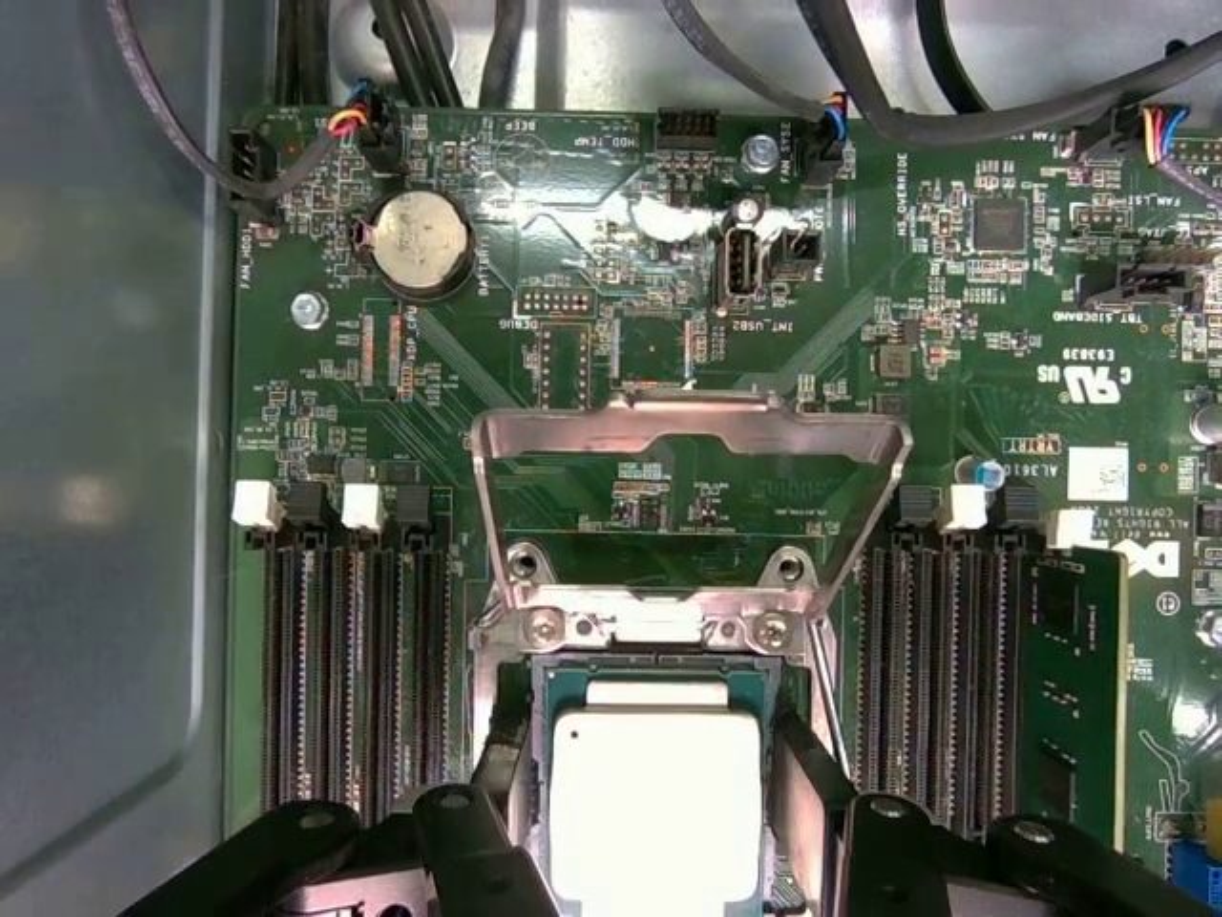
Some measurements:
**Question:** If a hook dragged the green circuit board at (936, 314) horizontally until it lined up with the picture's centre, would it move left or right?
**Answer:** left

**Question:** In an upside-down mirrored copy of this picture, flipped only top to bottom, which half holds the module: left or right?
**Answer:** right

